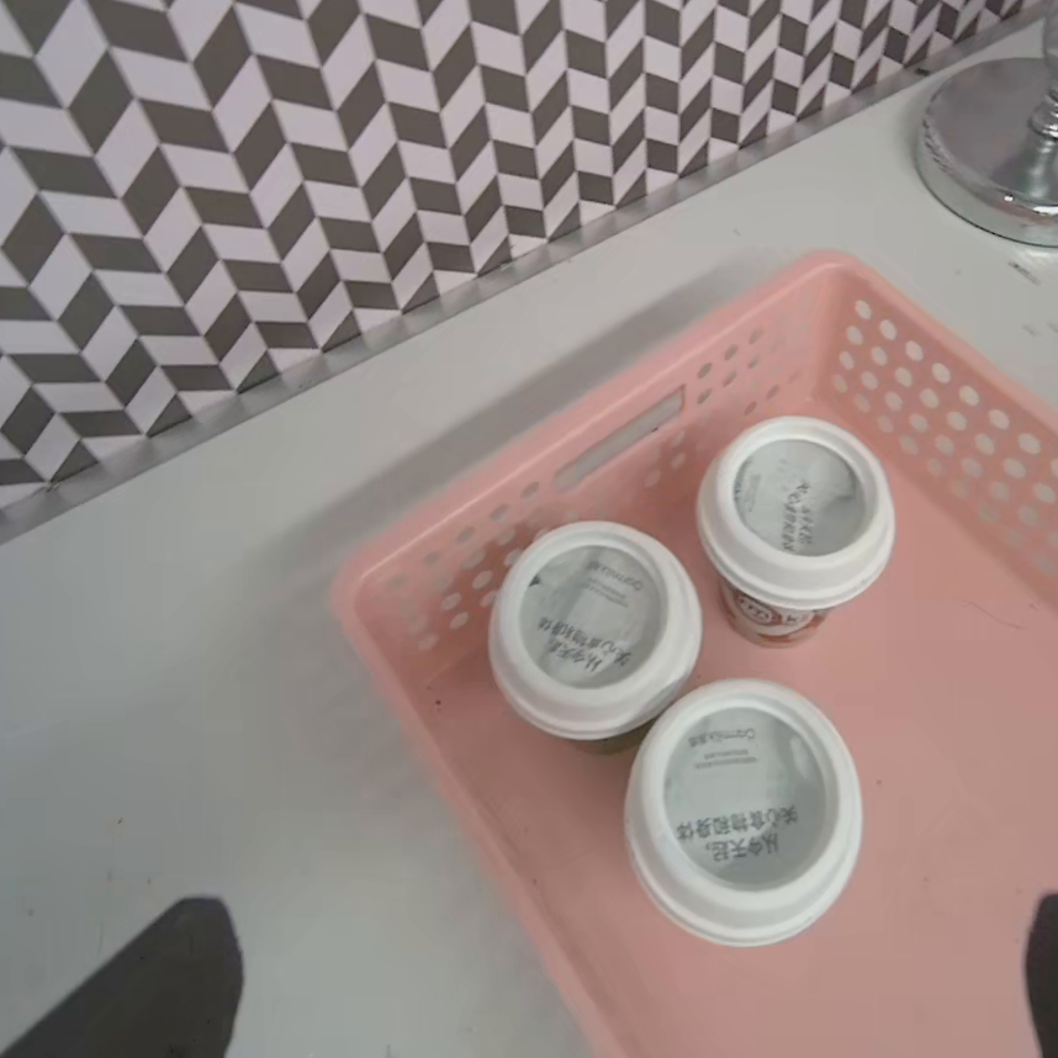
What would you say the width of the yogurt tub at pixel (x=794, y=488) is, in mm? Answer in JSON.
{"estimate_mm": 69}
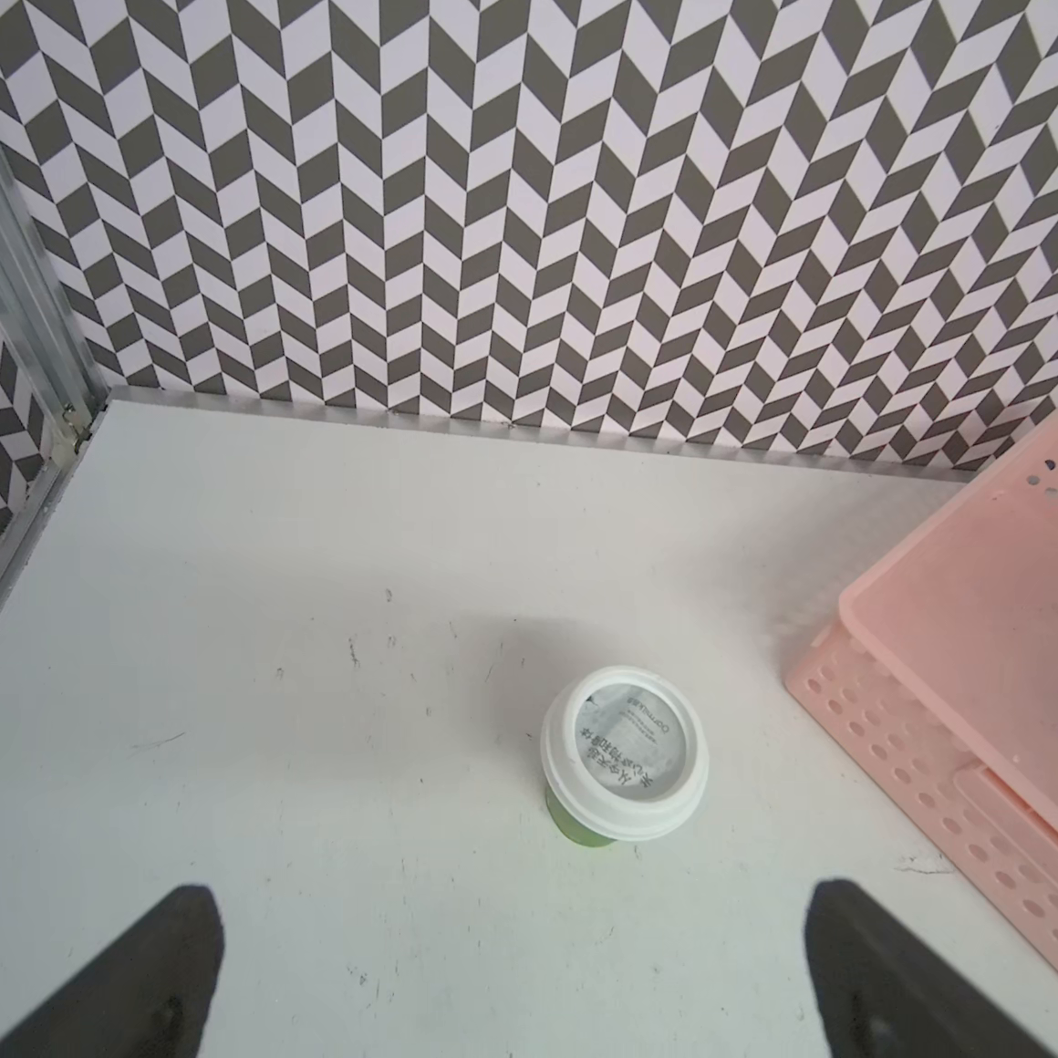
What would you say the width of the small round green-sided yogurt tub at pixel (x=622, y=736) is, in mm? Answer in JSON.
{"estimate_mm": 71}
